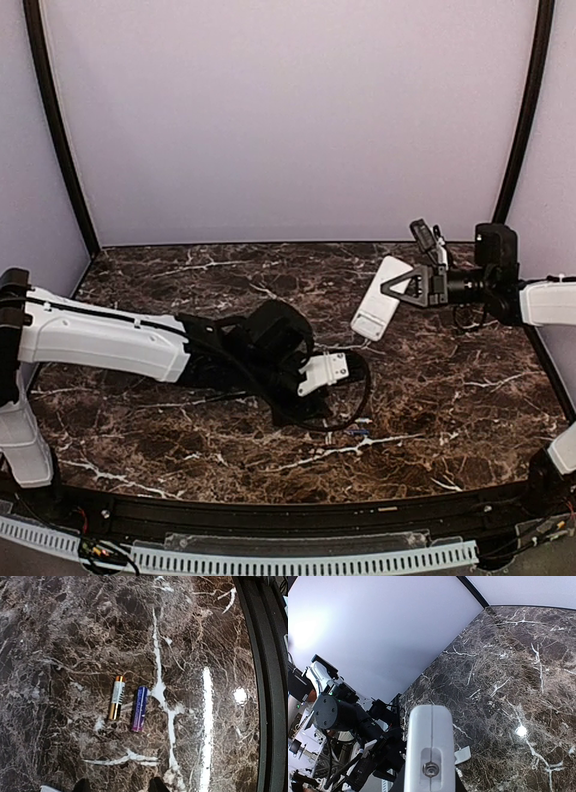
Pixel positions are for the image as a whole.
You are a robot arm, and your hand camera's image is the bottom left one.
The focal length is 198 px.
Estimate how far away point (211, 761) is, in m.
0.16
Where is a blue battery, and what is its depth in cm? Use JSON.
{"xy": [137, 708], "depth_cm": 18.0}
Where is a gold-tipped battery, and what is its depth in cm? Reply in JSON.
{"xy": [117, 697], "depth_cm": 18.6}
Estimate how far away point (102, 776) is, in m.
0.17
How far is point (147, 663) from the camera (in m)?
0.20
